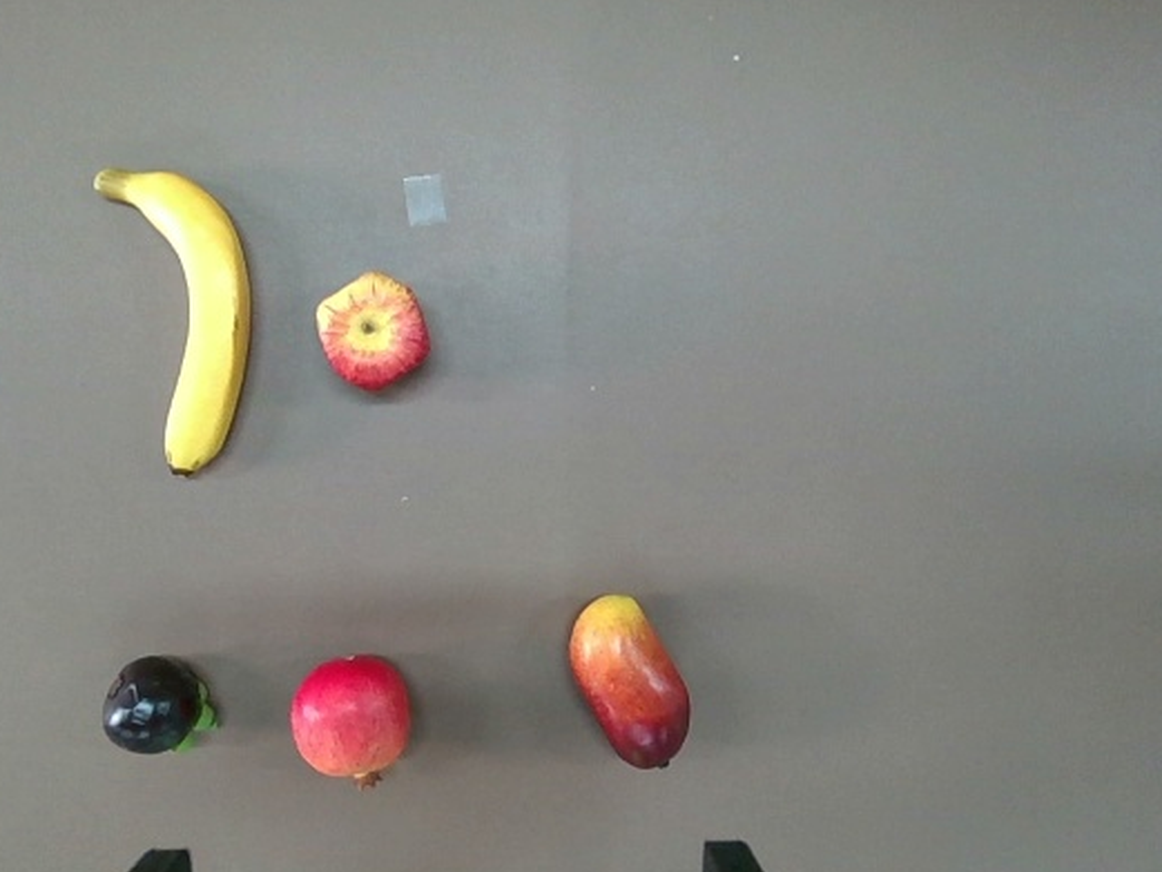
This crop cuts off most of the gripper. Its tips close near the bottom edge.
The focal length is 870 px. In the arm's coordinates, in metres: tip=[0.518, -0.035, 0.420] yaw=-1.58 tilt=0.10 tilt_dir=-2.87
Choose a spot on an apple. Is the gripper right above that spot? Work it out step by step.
Apple: at (375, 340)
Going straight down, the gripper lands at: (476, 514)
Gap right in the image ≈ -0.057 m
Gap up in the image ≈ 0.114 m
Image right, in the arm's axes = (cos(yaw), sin(yaw)) = (cos(-1.58), sin(-1.58)) = (-0.009, -1.000)
Image up, in the arm's axes = (-sin(yaw), cos(yaw)) = (1.000, -0.009)
Move = gap right × image right + gap up × image up = -0.057 × (-0.009, -1.000) + 0.114 × (1.000, -0.009) = (0.115, 0.056) m
Goal = tip + move = (0.518, -0.035) + (0.115, 0.056) = (0.633, 0.021) m
Length of the move = √(0.115² + 0.056²) = 0.128 m
Lined up (within 0.02 m)? 0.128 ≥ 0.02, so no
